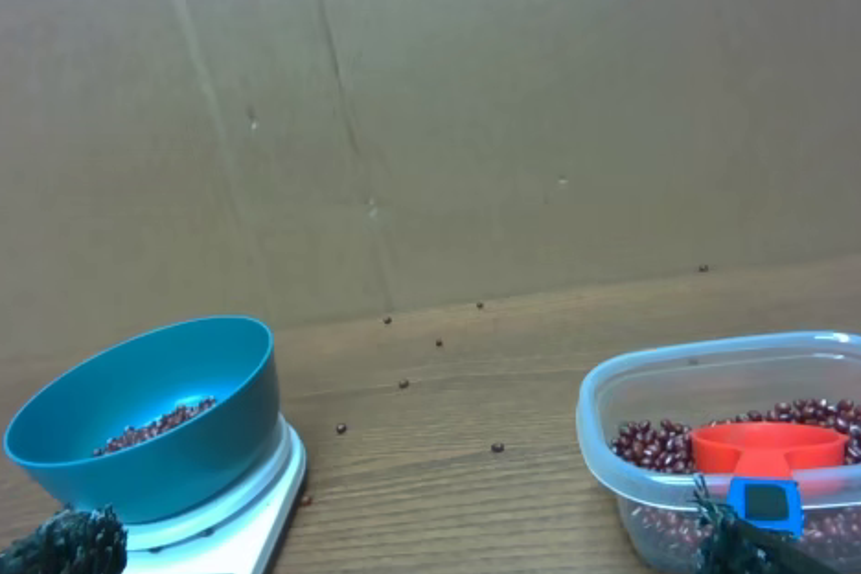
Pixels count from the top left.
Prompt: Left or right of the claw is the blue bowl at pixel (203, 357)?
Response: left

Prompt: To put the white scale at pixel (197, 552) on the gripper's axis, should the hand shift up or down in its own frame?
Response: down

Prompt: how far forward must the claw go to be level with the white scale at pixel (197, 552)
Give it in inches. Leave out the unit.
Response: 7.2

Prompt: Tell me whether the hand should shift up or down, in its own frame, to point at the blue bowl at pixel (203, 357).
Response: down

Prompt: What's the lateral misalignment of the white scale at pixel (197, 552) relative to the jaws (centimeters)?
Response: 12.7 to the left

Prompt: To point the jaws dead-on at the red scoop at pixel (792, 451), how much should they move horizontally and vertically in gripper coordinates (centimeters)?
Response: 16.2 to the right, 8.4 down

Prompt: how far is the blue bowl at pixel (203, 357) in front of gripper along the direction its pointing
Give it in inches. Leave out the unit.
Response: 13.0

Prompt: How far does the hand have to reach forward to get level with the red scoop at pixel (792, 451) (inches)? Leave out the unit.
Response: 5.5

